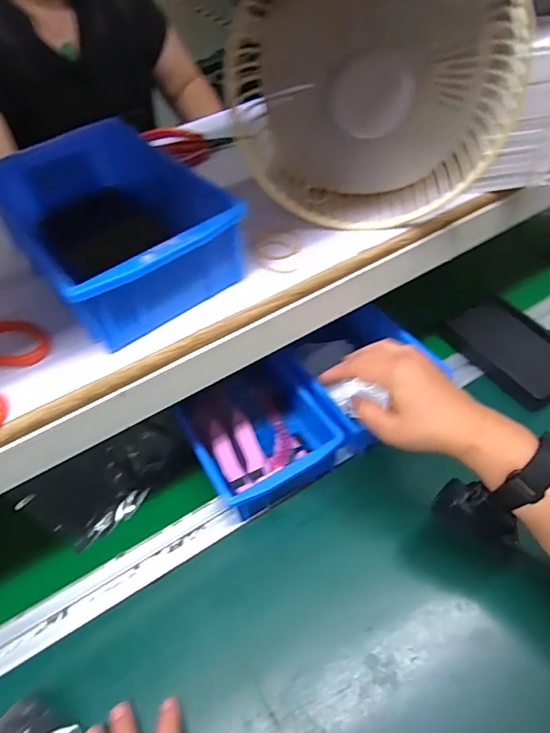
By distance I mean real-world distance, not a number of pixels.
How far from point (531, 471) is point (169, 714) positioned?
0.34 m

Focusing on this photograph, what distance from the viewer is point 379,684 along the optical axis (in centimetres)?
39.0

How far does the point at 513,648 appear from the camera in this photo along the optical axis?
41.6 cm

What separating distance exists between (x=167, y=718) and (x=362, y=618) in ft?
0.66

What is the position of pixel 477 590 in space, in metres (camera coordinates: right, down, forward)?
(0.197, 0.219, 0.454)

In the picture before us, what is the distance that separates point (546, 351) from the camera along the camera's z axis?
0.58 meters

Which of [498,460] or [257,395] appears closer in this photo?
[498,460]

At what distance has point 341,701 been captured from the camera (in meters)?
0.39

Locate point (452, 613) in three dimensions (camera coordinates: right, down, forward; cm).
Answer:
(16.1, 22.5, 42.2)

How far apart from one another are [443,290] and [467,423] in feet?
1.00

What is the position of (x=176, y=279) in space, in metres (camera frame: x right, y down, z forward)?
(-0.067, -0.058, 0.342)

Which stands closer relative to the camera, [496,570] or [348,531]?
[496,570]

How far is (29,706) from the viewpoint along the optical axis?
37.9cm

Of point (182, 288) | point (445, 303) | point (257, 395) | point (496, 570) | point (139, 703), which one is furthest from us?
point (445, 303)

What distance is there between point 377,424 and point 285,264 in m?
0.15

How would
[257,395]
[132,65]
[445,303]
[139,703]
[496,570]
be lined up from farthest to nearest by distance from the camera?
[132,65] → [445,303] → [257,395] → [496,570] → [139,703]

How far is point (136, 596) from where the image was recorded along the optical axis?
454 mm

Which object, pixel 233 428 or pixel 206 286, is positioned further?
pixel 233 428

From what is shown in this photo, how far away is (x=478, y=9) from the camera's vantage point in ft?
1.07

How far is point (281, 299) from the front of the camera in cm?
38.0

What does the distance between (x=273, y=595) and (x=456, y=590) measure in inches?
7.17

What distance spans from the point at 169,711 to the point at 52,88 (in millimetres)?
870

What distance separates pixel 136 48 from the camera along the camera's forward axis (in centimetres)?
88.6
